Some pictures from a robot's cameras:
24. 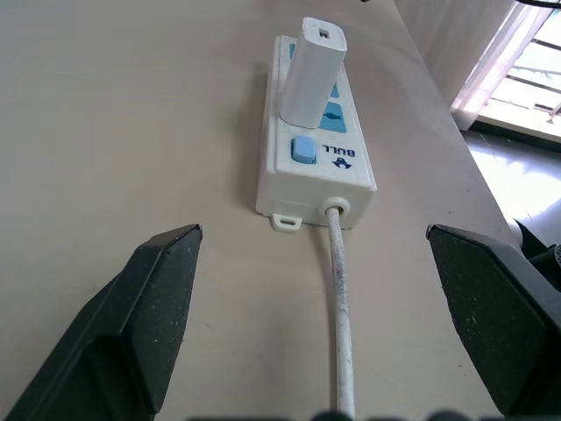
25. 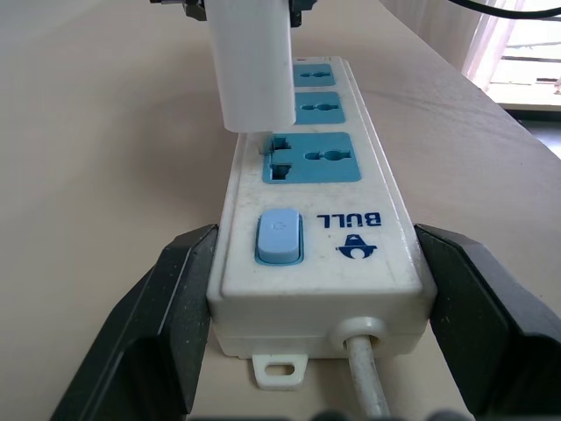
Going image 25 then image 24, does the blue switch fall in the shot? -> no
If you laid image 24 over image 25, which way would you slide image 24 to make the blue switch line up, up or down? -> down
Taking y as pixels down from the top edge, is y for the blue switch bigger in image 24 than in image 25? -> no
